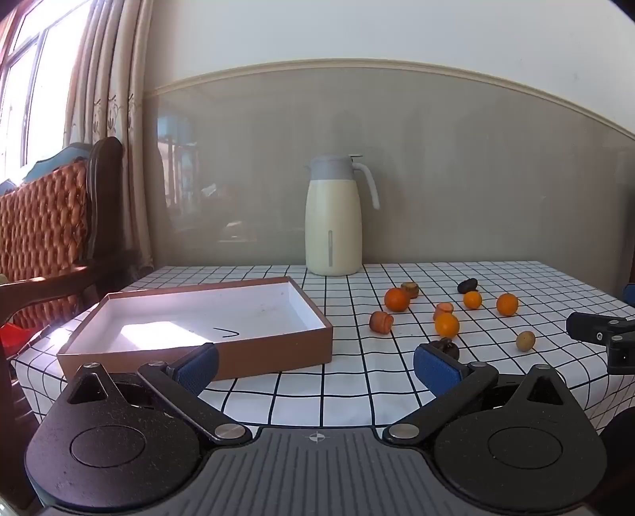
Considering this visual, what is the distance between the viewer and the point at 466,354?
0.327m

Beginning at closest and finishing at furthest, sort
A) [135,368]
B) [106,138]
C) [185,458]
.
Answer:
[185,458]
[135,368]
[106,138]

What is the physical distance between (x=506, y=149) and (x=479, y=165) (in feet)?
0.387

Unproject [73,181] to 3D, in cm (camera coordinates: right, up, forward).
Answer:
(-67.6, 25.8, 58.6)

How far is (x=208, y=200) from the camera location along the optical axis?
2.519ft

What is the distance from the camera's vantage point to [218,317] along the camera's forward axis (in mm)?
449

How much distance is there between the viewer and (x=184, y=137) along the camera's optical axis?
723mm

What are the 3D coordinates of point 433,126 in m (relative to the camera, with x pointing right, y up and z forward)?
(0.315, 0.399, 0.688)

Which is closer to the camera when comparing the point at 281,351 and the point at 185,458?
the point at 185,458

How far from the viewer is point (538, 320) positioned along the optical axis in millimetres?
385

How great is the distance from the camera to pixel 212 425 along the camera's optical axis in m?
0.061

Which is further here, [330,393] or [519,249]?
[519,249]

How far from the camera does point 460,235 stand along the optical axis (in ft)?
2.484

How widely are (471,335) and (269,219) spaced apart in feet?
1.892

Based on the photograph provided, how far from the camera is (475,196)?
0.728 meters

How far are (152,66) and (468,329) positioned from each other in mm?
1094

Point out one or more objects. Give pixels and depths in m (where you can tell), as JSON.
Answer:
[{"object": "orange cushion", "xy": [48, 222]}, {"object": "empty brown box", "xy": [222, 314], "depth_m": 0.462}, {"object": "cream thermos jug", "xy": [333, 218], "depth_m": 0.628}, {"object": "yellow-green fruit", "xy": [525, 340], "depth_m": 0.301}]

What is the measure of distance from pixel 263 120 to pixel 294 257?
383 mm
